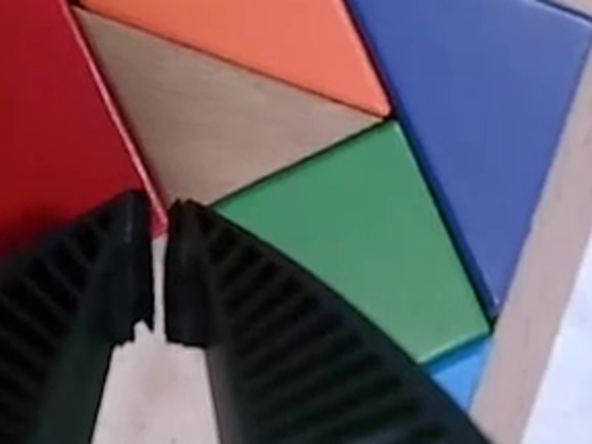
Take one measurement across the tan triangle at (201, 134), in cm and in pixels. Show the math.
Real span ≈ 2.1 cm
Opposite edges: (179, 196), (228, 63)
Apparent span = √((228 − 179)² + (196 − 63)²) = 142 px
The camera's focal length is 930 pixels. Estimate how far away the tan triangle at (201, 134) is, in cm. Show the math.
Distance from the camera = focal length × real span / apparent span = 930 × 2.1 / 142 = 13.8 cm
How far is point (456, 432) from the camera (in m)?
0.087
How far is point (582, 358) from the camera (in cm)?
14.7
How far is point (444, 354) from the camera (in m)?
0.139
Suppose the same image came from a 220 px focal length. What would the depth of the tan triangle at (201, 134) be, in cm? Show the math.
Distance from the camera = focal length × real span / apparent span = 220 × 2.1 / 142 = 3.3 cm
